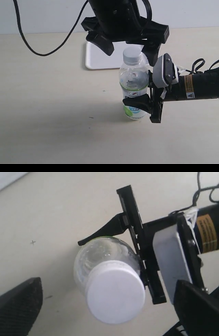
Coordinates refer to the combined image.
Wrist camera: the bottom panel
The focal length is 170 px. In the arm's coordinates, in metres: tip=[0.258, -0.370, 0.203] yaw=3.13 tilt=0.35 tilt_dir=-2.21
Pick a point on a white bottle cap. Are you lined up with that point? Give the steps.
White bottle cap: pixel (115, 296)
Spot straight below the gripper: (111, 291)
Offset right in the picture ~ -0.001 m
Offset up in the picture ~ 0.003 m
Picture right, in the arm's axes = (cos(yaw), sin(yaw)) = (cos(3.13), sin(3.13)) = (-1.000, 0.012)
Picture up, in the arm's axes = (-sin(yaw), cos(yaw)) = (-0.012, -1.000)
Move = offset right * picture right + offset up * picture up = -0.001 * (-1.000, 0.012) + 0.003 * (-0.012, -1.000) = (0.001, -0.003) m
Goal = tip + move = (0.258, -0.370) + (0.001, -0.003) = (0.259, -0.373) m
Length of the move = sqrt(0.001**2 + (-0.003)**2) = 0.003 m
Lined up (within 0.02 m)? 0.003 < 0.02, so yes
